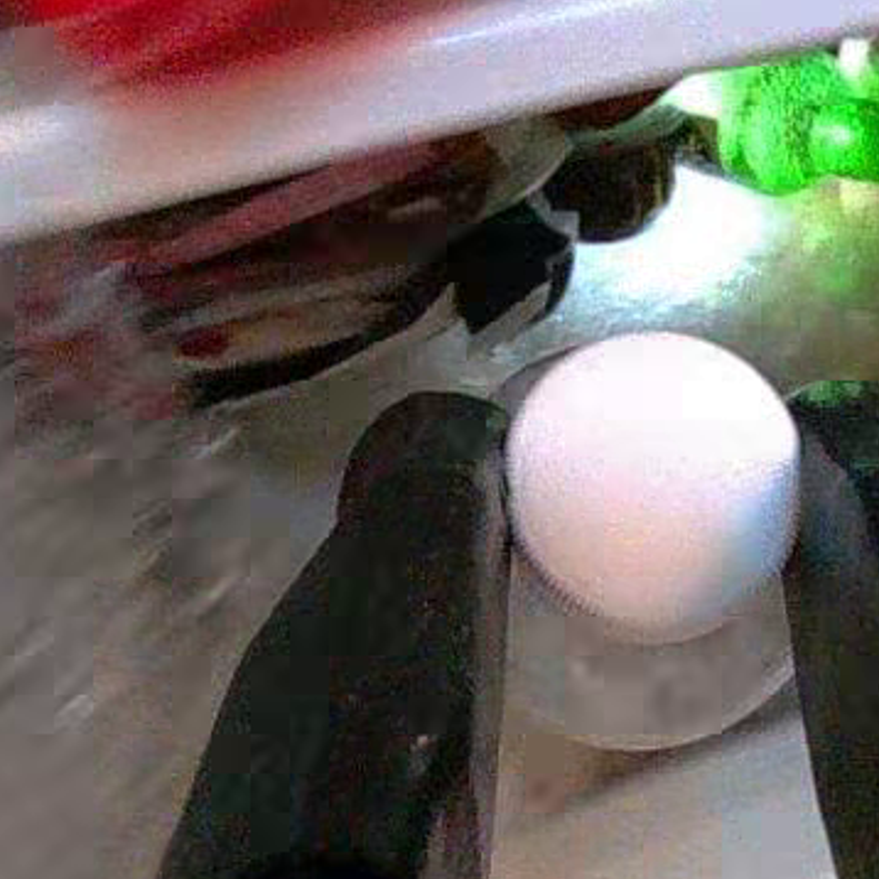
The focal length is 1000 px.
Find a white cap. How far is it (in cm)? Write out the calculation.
Pixel: (654, 448)
Endpoints: (651, 335), (651, 639)
Size in the image = 639 − 335 = 304 px
Physical size ≈ 2.8 cm
Distance from the camera = focal length × physical size / size in the image = 1000 × 2.8 / 304 = 9.2 cm
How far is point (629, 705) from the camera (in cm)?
10.5
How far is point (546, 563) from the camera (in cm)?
9.0
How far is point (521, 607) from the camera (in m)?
0.100
